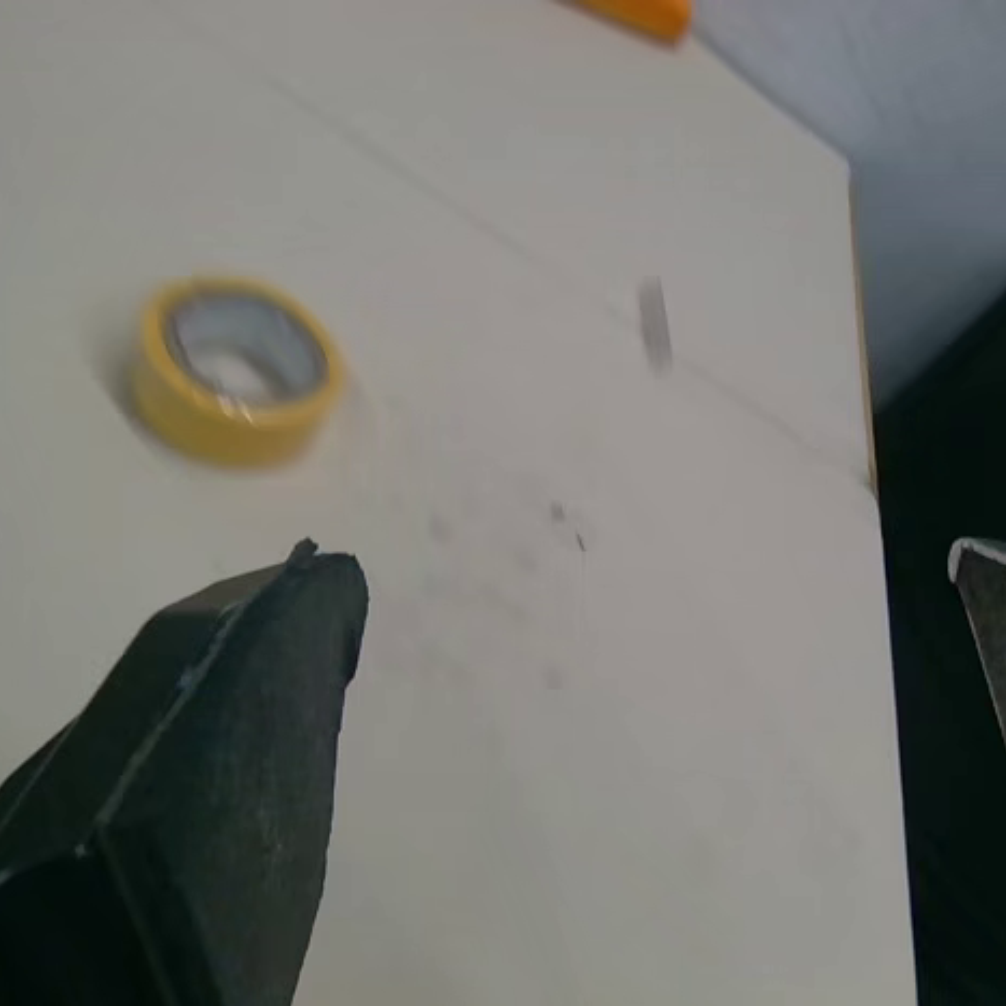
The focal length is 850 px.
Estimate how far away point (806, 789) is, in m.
0.254
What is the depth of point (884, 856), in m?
0.256
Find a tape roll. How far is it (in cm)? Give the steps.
Position in the image: (240, 378)
Edges: (141, 357), (341, 388)
Size in the image = √((341 - 141)² + (388 - 357)²) = 202 px
Real size ≈ 4.6 cm
Distance from the camera = focal length × real size / size in the image = 850 × 4.6 / 202 = 19.4 cm
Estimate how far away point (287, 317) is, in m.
0.224
